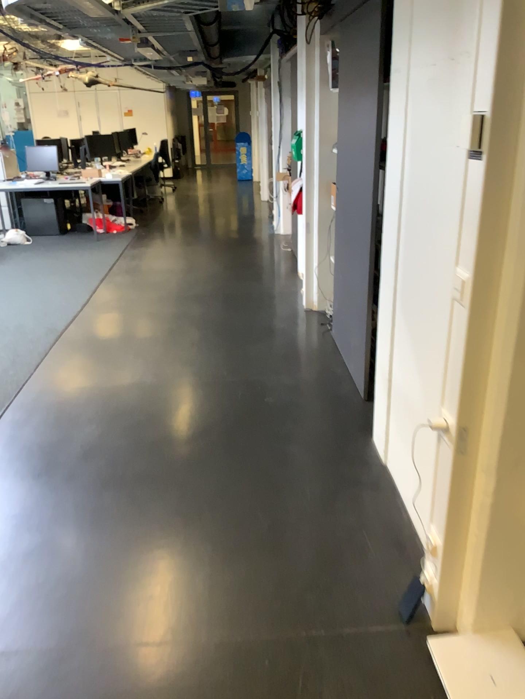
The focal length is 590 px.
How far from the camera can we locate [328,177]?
432 cm

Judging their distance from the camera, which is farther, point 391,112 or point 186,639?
point 391,112

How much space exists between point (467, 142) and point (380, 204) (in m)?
1.29

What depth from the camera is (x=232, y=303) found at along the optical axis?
498 centimetres

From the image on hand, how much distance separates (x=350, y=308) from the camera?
3402mm

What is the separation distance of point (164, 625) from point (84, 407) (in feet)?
5.46

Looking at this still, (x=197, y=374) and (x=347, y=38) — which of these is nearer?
(x=347, y=38)

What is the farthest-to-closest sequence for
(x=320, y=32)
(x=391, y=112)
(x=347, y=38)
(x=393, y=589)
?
(x=320, y=32) > (x=347, y=38) > (x=391, y=112) > (x=393, y=589)

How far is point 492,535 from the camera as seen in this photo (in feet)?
5.35

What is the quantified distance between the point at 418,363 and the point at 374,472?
71 centimetres

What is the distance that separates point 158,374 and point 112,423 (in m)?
0.63

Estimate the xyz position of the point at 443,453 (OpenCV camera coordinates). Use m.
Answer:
(0.52, 0.32, 1.69)

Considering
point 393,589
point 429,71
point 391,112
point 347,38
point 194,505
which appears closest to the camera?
point 429,71

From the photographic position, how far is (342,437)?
295 centimetres

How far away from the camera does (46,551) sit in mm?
2221

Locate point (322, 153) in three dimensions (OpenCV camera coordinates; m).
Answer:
(0.45, -1.39, 4.30)

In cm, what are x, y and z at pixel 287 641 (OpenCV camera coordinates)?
(8, 93, 182)

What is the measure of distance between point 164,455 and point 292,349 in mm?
1453

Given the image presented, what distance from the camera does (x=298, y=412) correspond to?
10.5ft

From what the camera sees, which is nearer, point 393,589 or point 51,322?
point 393,589

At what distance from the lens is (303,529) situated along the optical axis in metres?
2.30

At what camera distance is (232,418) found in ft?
10.4

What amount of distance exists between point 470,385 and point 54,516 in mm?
1761
